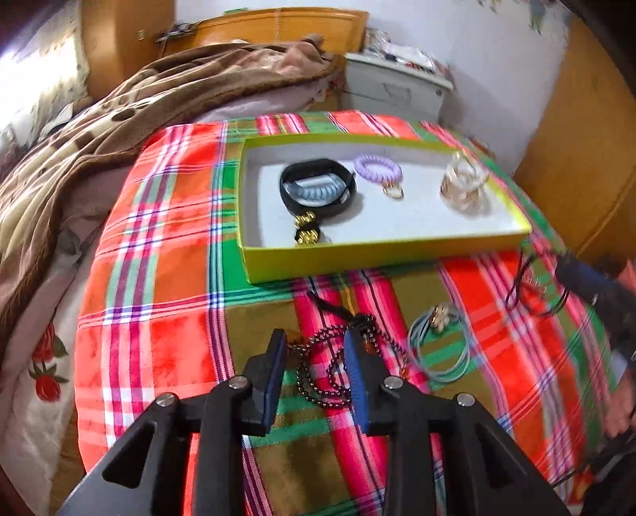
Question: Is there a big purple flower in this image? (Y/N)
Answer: N

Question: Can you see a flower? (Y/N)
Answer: Y

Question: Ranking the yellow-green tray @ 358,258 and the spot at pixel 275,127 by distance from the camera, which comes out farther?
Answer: spot at pixel 275,127

